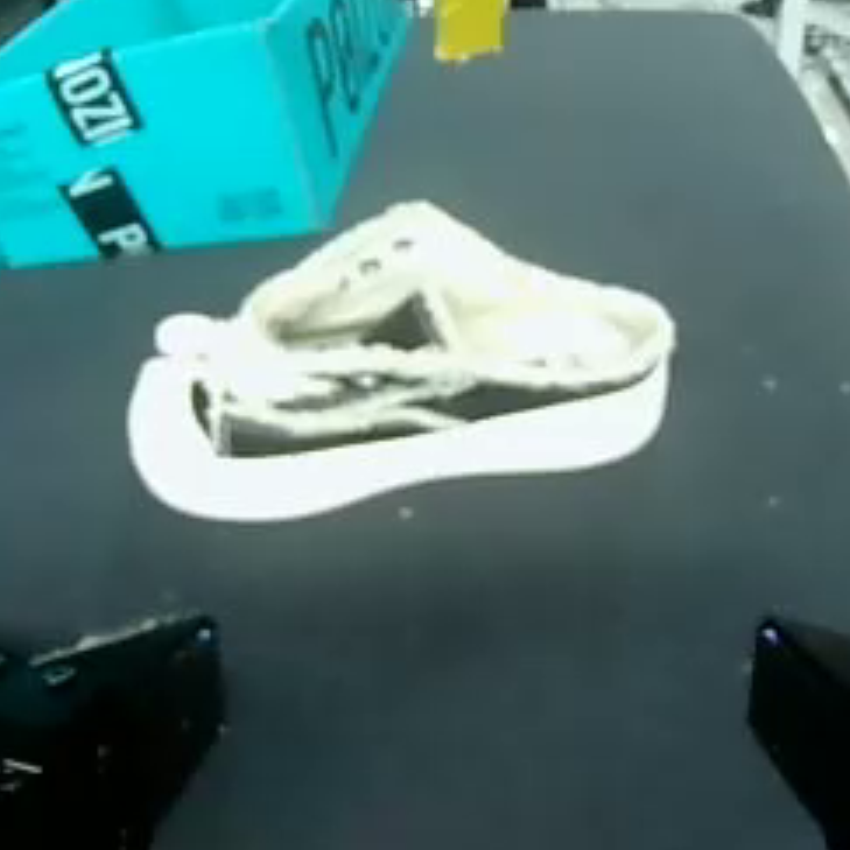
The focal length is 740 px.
Does moving the shoebox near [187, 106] leftward, as the camera sees it, eat into the gap between it and the shoe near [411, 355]? No.
If the shoebox tows the shoe behind it, which way is the pair heading in the image, left or right? Left.
If they were matching objects, which would take up fewer pixels in this wrist-camera shot, the shoebox or the shoe? The shoebox.
Is the sign of range_to(the shoe) minus range_to(the shoebox) positive or negative? Negative.
